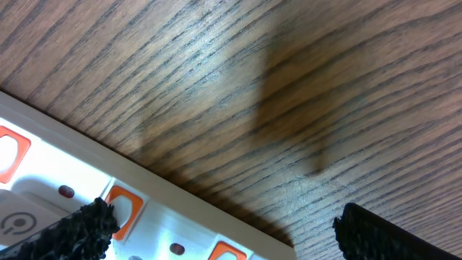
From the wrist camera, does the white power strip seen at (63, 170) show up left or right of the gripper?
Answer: left
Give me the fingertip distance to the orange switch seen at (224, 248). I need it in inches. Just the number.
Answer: 0.9
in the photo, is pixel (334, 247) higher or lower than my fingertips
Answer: lower
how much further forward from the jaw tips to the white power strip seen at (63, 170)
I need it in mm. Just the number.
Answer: 12
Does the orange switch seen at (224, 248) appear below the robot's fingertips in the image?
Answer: yes
